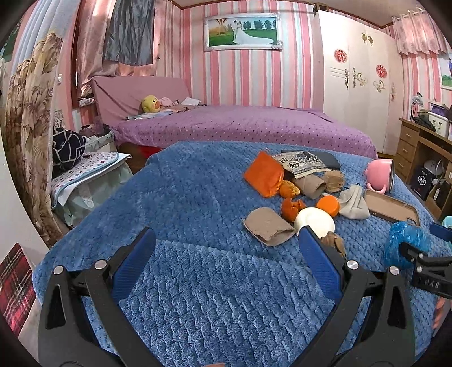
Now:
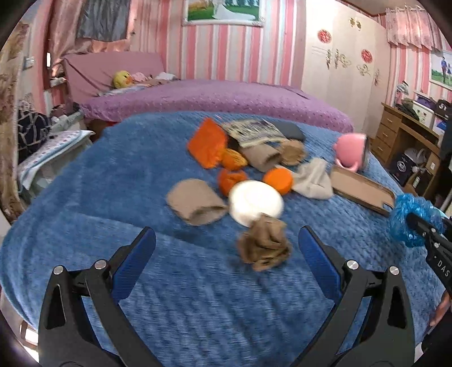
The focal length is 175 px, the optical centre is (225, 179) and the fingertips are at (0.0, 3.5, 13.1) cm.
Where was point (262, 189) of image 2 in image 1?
[320, 214]
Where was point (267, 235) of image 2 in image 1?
[334, 247]
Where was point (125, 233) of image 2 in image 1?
[212, 256]
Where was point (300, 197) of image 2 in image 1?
[345, 219]
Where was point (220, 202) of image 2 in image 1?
[291, 226]
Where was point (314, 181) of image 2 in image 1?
[354, 205]
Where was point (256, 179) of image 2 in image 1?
[311, 206]
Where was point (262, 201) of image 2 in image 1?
[319, 223]
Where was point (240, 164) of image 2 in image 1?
[295, 193]
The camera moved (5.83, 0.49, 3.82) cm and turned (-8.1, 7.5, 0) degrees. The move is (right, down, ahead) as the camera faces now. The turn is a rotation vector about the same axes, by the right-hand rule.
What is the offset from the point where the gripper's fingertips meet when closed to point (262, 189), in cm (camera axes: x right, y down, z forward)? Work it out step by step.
Same point in image 1: (320, 214)
Lens distortion: too large to triangulate
Depth: about 19.7 cm
Right of the camera = (x - centre x) * depth / focal length = (262 - 225) * 19.7 / 175 = 4.2 cm
Down from the camera = (y - centre y) * depth / focal length = (189 - 179) * 19.7 / 175 = 1.1 cm
From the fingertips = (right, down, depth) - fingertips = (4.2, 1.1, 19.7) - (0.0, 3.5, 13.1) = (4.2, -2.4, 6.6) cm
If I closed now, would that point be between the fingertips? no
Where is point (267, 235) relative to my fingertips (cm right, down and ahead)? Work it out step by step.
Same point in image 1: (334, 247)
Lens distortion: too large to triangulate
Depth: about 12.7 cm
Right of the camera: about 3.2 cm
Down from the camera: about 4.3 cm
From the fingertips = (right, down, depth) - fingertips = (3.2, 4.3, 12.7) - (0.0, 3.5, 13.1) = (3.2, 0.8, -0.4) cm
If I closed now, would that point be between the fingertips? maybe
